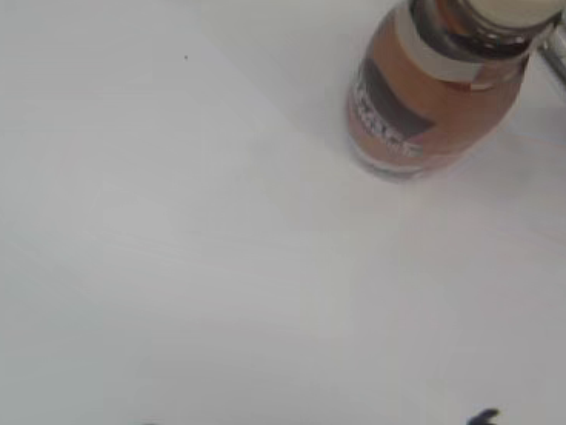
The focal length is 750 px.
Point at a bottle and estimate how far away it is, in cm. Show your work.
Position in the image: (439, 80)
Opposite edges: (400, 4), (523, 76)
Size in the image = sqrt((523 - 400)**2 + (76 - 4)**2) = 143 px
Actual size ~ 4.7 cm
Depth = focal length * actual size / size in the image = 750 * 4.7 / 143 = 24.7 cm
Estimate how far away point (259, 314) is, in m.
0.346
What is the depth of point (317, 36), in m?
0.353
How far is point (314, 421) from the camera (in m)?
0.345
